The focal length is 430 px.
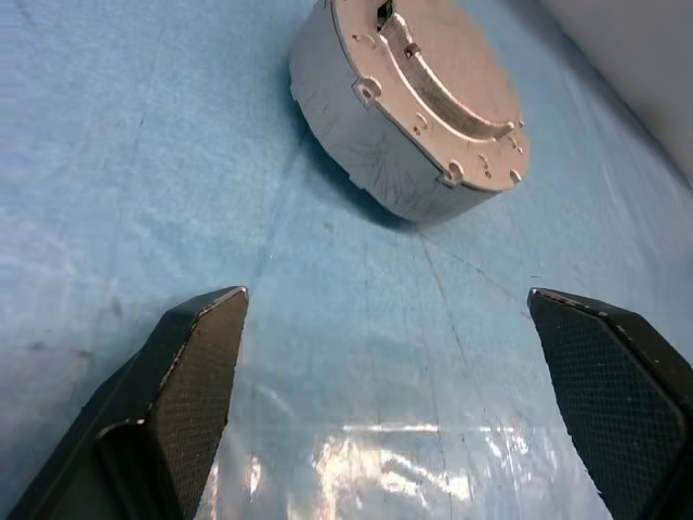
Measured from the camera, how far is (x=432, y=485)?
130 mm

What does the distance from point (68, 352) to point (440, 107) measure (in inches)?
4.70

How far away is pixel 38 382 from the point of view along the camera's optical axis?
3.23 inches

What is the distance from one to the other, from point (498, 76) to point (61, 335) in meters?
0.163

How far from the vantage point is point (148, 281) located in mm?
101

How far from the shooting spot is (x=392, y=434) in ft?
0.420

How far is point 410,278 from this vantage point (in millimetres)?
153

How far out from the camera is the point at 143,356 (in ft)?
0.222

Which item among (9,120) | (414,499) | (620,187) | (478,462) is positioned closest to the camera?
(9,120)

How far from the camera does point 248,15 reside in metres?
0.152

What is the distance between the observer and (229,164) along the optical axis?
0.412 ft

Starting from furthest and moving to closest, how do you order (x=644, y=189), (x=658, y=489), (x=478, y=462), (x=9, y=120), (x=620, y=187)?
(x=644, y=189)
(x=620, y=187)
(x=478, y=462)
(x=9, y=120)
(x=658, y=489)

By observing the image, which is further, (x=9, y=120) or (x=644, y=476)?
(x=9, y=120)

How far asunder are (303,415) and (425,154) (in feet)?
0.268

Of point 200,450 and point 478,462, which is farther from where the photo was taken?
point 478,462

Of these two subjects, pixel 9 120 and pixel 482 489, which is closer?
pixel 9 120

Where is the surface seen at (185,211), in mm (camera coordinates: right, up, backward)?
(-43, 14, -113)

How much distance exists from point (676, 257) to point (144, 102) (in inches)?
17.06

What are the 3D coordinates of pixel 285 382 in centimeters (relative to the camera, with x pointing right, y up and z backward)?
(-1.6, -3.2, -11.2)

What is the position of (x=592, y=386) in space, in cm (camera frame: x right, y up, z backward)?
(4.5, -2.3, -7.8)

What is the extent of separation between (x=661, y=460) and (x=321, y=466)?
0.076 metres

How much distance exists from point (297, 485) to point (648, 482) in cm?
7.4

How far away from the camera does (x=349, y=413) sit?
121 millimetres
